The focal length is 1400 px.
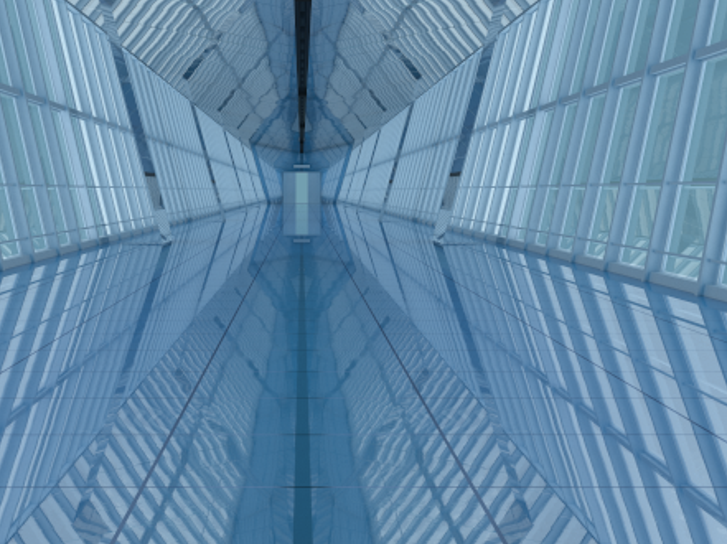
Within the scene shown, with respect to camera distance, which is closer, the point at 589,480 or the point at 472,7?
the point at 589,480

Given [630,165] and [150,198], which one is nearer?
[630,165]

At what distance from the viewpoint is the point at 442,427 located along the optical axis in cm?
596

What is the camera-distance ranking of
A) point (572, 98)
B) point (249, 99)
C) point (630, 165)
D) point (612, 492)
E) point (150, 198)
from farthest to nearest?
1. point (249, 99)
2. point (150, 198)
3. point (572, 98)
4. point (630, 165)
5. point (612, 492)

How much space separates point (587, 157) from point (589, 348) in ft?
78.9

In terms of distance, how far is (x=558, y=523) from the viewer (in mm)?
4354

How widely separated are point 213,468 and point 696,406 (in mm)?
2395

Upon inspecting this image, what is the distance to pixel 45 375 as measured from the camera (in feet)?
24.6

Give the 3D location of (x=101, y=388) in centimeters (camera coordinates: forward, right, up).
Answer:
(703, -121, -49)

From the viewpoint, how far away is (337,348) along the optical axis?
8.77 meters

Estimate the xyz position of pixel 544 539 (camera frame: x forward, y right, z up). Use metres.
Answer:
(4.16, 0.46, -0.64)

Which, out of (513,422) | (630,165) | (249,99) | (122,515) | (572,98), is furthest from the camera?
(249,99)

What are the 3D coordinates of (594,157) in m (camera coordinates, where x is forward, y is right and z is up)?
(19.07, 3.01, 1.44)

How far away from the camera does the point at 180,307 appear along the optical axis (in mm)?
11708

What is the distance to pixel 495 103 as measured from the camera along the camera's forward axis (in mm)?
25516

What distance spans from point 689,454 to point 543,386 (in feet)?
5.79

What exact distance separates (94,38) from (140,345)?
17.2 metres

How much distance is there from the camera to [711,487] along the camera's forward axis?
4867 mm

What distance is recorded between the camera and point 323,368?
25.7 feet

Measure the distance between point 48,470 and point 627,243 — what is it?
24689mm

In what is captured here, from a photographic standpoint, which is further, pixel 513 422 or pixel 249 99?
pixel 249 99

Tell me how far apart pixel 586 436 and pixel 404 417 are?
2.54 feet

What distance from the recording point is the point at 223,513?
4442mm
